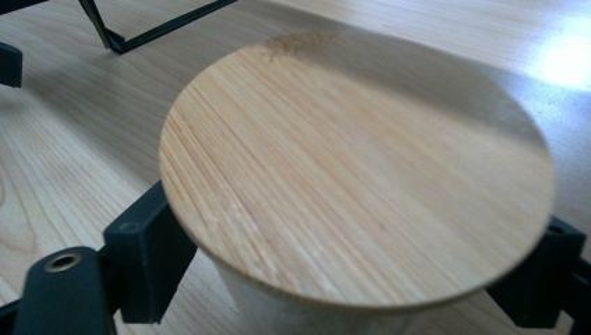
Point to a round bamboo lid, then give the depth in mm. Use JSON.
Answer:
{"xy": [356, 168], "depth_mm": 48}

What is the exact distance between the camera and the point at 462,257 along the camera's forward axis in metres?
0.035

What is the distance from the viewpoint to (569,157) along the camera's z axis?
16.3cm

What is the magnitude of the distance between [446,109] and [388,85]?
0.014 metres

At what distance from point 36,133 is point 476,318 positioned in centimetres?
24.9

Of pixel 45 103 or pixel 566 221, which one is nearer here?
pixel 566 221

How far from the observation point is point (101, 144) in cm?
17.7

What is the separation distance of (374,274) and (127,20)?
1.117 feet

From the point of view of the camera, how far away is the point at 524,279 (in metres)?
0.061

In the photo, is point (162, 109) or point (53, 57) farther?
point (53, 57)

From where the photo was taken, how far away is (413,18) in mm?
277

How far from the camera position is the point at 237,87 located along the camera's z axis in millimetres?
61

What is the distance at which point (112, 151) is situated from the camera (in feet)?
0.566

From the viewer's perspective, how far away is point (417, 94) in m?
0.060

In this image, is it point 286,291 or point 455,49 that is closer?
point 286,291

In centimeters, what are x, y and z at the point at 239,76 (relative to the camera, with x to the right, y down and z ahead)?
(-1.1, -1.9, 6.2)

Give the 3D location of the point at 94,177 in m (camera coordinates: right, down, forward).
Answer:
(-0.107, 0.006, 0.160)

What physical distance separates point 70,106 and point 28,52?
0.102 meters
